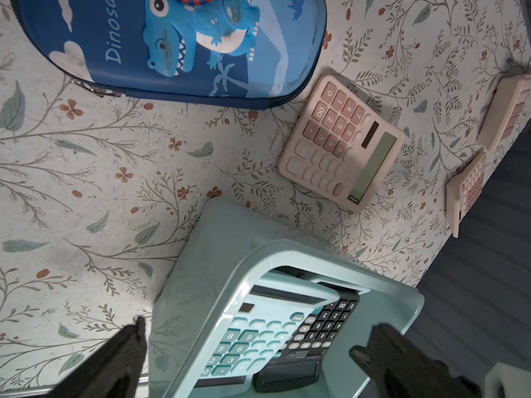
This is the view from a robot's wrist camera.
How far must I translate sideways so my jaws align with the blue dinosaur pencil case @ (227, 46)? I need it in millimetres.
left: 21mm

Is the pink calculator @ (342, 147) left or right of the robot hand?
right

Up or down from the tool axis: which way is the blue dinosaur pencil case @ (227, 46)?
up

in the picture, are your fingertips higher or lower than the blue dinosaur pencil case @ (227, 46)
lower

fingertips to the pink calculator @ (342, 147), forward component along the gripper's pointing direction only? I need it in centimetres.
23.6cm

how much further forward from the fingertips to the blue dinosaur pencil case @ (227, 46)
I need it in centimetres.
15.6cm

